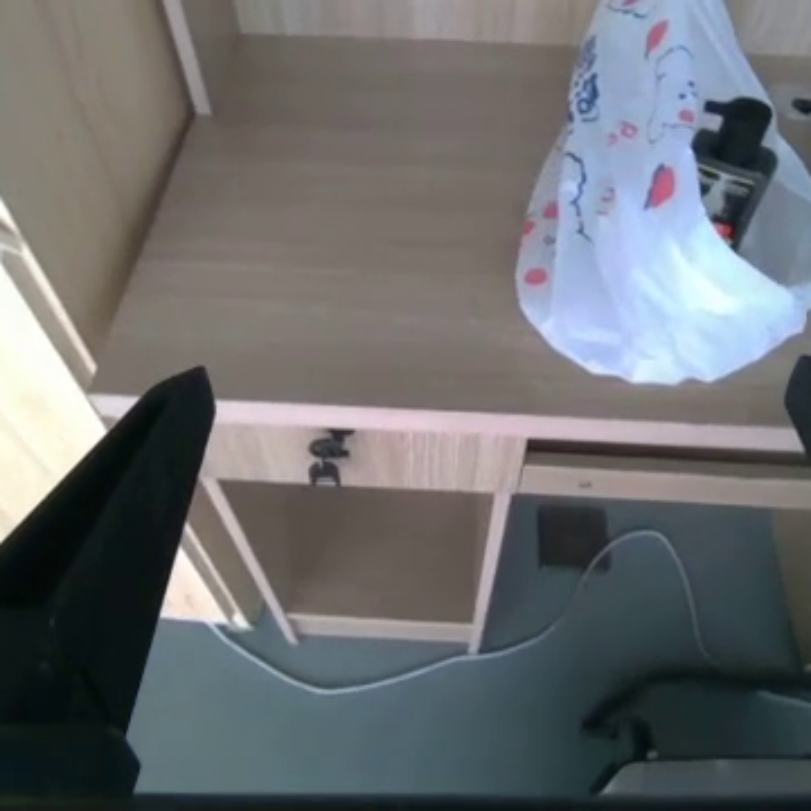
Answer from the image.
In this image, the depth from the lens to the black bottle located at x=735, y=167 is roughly 52.6 cm.
